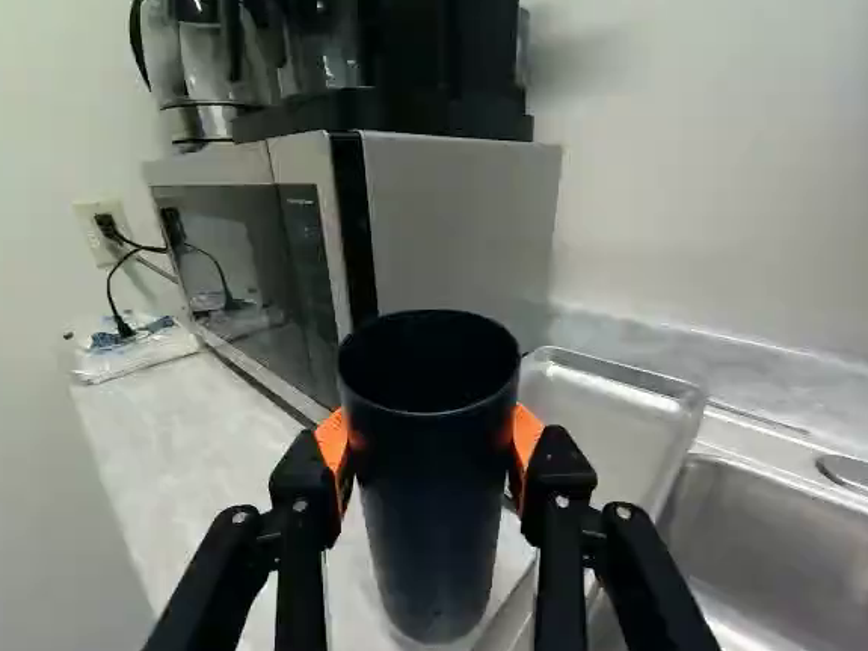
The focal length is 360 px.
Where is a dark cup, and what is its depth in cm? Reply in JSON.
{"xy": [424, 515], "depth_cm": 13.6}
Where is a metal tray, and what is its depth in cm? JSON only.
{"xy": [609, 432], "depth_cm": 42.3}
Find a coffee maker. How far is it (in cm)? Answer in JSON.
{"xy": [384, 47], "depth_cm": 36.4}
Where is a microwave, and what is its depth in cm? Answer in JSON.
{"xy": [459, 221], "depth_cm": 35.6}
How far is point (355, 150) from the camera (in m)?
0.26
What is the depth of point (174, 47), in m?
0.45
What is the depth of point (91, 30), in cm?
55.1
